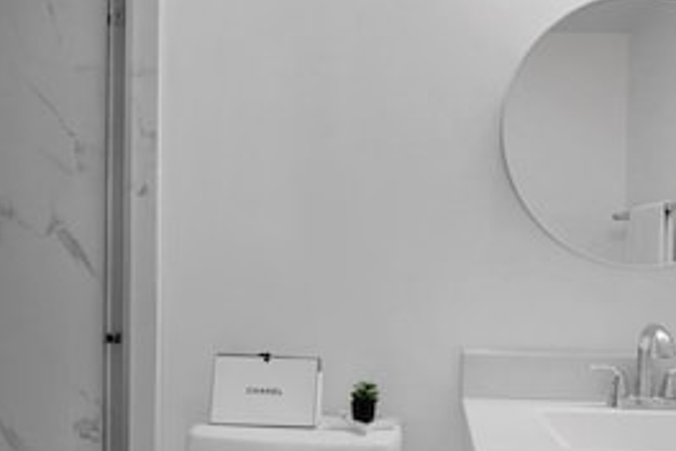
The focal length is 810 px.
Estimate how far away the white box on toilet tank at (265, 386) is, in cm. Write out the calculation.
Endpoints: (211, 390), (321, 390)
True span: about 23.9 cm
Span in pixels = 321 - 211 = 110 px
Distance = focal length * true span / span in pixels = 810 * 23.9 / 110 = 176.0 cm
